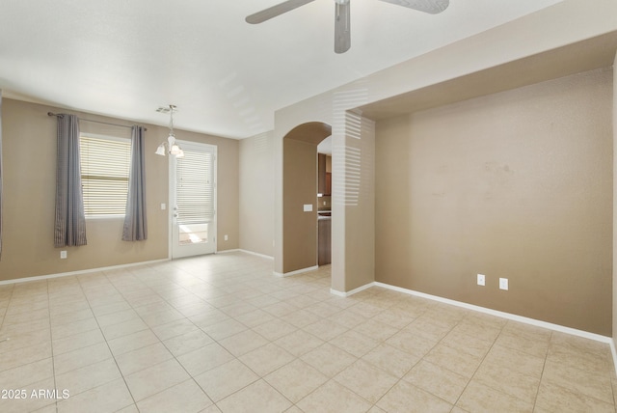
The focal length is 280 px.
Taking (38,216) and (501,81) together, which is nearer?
(501,81)

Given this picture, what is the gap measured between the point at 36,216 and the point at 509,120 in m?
6.47

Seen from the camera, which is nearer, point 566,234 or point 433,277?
point 566,234

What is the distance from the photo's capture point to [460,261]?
3221 millimetres

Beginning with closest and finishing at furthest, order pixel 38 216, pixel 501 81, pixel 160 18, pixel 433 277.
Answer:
pixel 160 18, pixel 501 81, pixel 433 277, pixel 38 216

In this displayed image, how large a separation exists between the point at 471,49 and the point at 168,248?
5.81m

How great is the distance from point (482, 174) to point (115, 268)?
5.88 meters

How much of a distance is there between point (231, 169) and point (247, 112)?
2.24m

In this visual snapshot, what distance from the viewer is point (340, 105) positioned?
11.5 ft

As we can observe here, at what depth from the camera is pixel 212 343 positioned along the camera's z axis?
7.97ft

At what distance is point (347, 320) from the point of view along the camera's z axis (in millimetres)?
2871

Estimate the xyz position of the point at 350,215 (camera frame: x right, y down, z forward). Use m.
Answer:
(0.55, 0.12, 3.61)

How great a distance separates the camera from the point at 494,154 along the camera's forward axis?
297 centimetres

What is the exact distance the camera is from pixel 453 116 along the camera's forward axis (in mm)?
3246

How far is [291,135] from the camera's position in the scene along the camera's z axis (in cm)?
438

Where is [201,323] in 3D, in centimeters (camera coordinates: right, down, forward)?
(-108, 119, 280)

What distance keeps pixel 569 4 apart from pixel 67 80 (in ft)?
16.5

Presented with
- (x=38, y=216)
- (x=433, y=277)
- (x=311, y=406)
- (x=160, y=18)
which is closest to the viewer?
(x=311, y=406)

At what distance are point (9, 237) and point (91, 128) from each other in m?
2.01

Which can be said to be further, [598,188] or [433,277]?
[433,277]

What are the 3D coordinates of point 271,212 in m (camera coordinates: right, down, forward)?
(-0.79, 0.13, 5.83)

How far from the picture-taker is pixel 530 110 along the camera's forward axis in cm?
273

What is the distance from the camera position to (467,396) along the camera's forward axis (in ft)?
5.83
